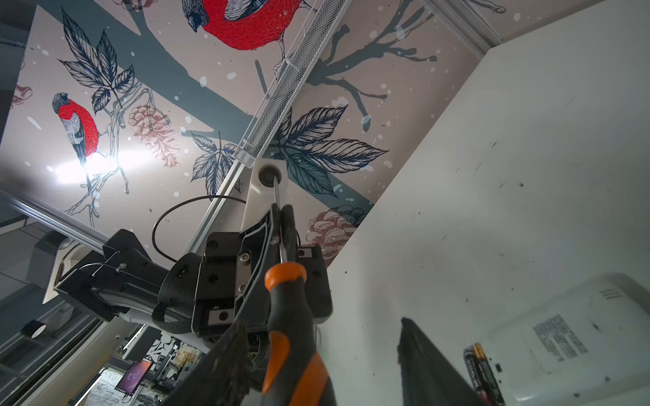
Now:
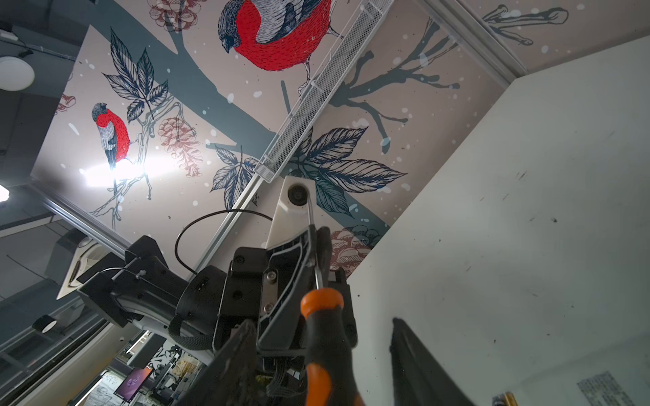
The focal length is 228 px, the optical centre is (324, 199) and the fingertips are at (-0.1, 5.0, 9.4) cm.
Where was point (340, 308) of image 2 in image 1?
[303, 280]
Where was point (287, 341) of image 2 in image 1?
[263, 317]
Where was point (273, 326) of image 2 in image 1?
[247, 303]
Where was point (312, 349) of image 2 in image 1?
[275, 318]
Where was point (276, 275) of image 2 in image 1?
[249, 256]
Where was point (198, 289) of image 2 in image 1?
[179, 276]
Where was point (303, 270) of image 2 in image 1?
[269, 248]
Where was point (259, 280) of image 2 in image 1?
[234, 262]
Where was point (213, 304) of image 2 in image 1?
[193, 289]
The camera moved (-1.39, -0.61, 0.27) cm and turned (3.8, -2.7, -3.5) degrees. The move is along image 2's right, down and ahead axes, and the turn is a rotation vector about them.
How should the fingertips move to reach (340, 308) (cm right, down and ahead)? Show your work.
Same point in image 1: (303, 280)
Lens distortion: small
Corrected for the turn = (303, 280) rotated by (-3.8, 2.7, 3.5) degrees = (308, 296)
Shift in x = 308 - 340 = -32 px
Pixels from centre = 308 - 324 = -16 px
Depth = (focal length * move right - pixels from centre * move ahead) / shift = (228 * (-1.39) - (-16) * 0.27) / (-32) = (-316.92 - (-4.32)) / (-32) = -312.6 / (-32) = 9.8 cm
Right of the camera ~ 0.7 cm
Down from the camera ~ 4.4 cm
Offset = (right, down, depth) - fingertips = (0.7, 4.4, 9.8) - (-0.1, 5.0, 9.4) = (0.8, -0.6, 0.4) cm
Would closing now pinch that exact spot? maybe
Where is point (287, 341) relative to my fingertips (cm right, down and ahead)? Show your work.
Same point in image 1: (263, 317)
Lens distortion: small
Corrected for the turn = (263, 317) rotated by (-3.8, 2.7, 3.5) degrees = (265, 331)
Shift in x = 265 - 287 = -22 px
Pixels from centre = 265 - 324 = -59 px
Depth = (focal length * move right - pixels from centre * move ahead) / shift = (228 * (-1.39) - (-59) * 0.27) / (-22) = (-316.92 - (-15.93)) / (-22) = -300.99 / (-22) = 13.7 cm
Right of the camera ~ -2.2 cm
Down from the camera ~ 8.0 cm
Offset = (right, down, depth) - fingertips = (-2.2, 8.0, 13.7) - (-0.1, 5.0, 9.4) = (-2.1, 3.0, 4.3) cm
Would closing now pinch that exact spot? no
